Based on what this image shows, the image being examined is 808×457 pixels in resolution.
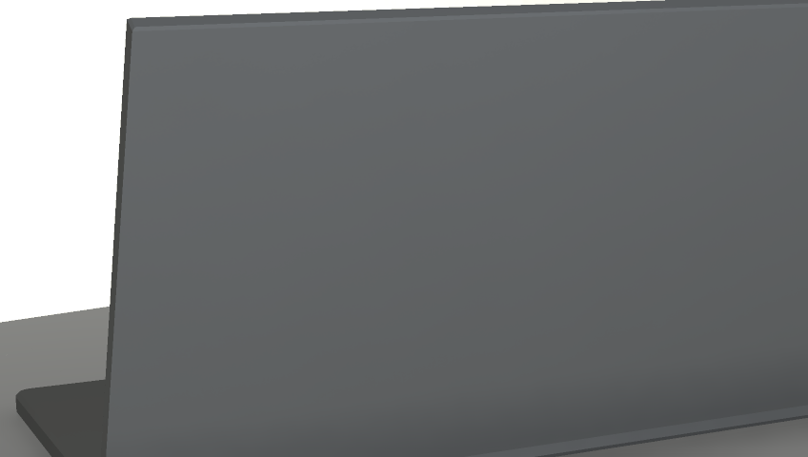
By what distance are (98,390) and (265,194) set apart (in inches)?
11.81

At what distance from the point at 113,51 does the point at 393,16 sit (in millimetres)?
2636

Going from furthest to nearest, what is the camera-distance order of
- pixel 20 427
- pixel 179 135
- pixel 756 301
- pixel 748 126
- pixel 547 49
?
pixel 20 427, pixel 756 301, pixel 748 126, pixel 547 49, pixel 179 135

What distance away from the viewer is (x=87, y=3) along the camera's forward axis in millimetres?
3027

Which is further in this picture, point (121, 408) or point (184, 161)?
point (121, 408)

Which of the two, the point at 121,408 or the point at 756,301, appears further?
the point at 756,301

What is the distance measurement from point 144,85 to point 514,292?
0.607ft

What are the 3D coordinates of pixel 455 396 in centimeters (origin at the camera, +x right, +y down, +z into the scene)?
(2.1, 6.9, 63.9)

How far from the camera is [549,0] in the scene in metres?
4.21

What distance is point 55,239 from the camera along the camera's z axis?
2.99 metres

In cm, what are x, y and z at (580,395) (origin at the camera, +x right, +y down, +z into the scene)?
(7.5, 7.1, 66.7)

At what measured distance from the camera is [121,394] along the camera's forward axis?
57.4 cm

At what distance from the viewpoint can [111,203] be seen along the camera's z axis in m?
3.09

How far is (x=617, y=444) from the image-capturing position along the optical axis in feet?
2.27

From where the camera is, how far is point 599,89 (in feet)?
1.87

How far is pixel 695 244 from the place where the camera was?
0.64m

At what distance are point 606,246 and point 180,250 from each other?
0.17 metres
